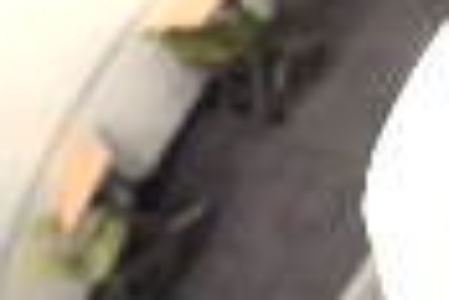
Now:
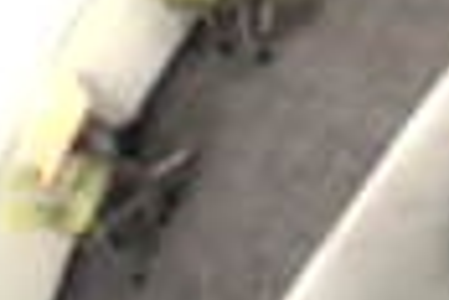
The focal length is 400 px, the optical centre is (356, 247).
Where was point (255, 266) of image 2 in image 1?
out of view
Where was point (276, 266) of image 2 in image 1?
out of view
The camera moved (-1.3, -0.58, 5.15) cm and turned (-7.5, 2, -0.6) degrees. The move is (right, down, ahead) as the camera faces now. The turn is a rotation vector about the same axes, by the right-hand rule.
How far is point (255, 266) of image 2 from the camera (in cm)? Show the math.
Same point in image 1: out of view, so can't triangulate
Depth by eye ≈ 161.6 cm
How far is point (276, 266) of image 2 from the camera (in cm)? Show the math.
Same point in image 1: out of view, so can't triangulate
Depth by eye ≈ 156.2 cm
